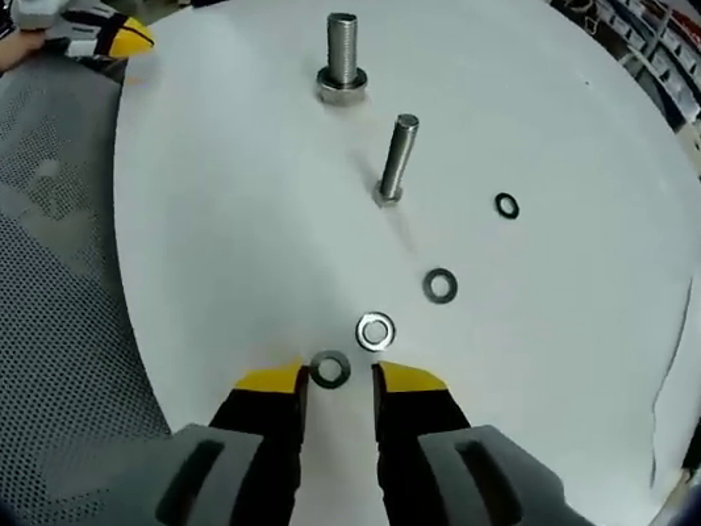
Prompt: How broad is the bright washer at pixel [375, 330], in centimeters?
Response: 2.0 cm

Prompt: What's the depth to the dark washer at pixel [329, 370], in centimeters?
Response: 12.4 cm

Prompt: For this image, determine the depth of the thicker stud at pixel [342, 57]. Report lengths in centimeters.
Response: 14.9 cm

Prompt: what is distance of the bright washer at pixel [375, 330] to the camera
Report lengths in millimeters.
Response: 130 mm

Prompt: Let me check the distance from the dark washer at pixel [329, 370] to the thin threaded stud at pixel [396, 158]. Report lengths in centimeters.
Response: 10.4 cm

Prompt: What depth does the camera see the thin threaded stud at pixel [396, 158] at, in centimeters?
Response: 11.9 cm

